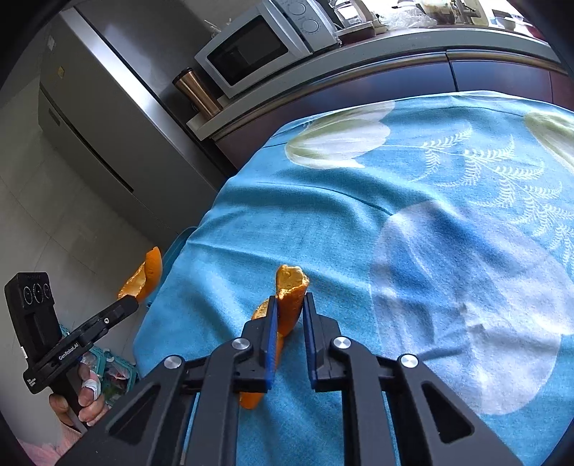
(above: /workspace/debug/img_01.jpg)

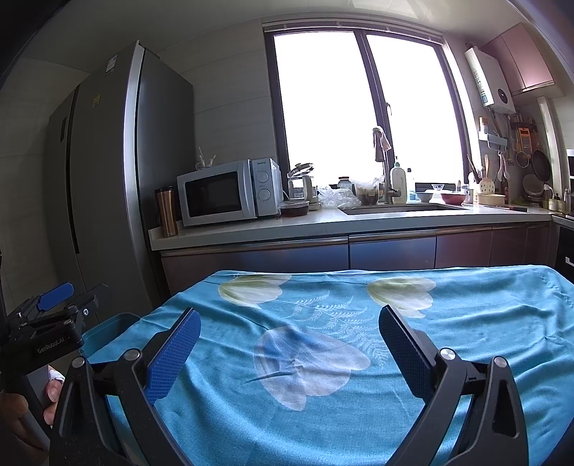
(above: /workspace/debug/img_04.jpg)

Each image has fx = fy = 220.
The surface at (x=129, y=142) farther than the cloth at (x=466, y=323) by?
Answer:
around 15.3 inches
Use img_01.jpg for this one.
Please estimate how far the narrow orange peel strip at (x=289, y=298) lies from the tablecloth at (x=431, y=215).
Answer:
around 4.1 inches
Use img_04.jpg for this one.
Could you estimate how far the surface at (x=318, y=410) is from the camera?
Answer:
around 6.7 inches
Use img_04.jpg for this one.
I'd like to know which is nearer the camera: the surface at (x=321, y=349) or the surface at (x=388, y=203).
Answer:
the surface at (x=321, y=349)
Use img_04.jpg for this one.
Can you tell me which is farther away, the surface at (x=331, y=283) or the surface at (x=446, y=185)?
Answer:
the surface at (x=446, y=185)
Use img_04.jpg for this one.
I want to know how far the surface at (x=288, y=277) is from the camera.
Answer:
around 18.7 inches
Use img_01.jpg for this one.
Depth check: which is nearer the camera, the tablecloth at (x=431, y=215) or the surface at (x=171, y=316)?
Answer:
the tablecloth at (x=431, y=215)
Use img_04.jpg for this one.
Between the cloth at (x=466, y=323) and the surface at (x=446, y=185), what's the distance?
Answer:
around 53.2 inches
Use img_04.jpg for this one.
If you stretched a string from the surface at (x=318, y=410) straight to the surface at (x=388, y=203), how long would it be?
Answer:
around 45.7 inches
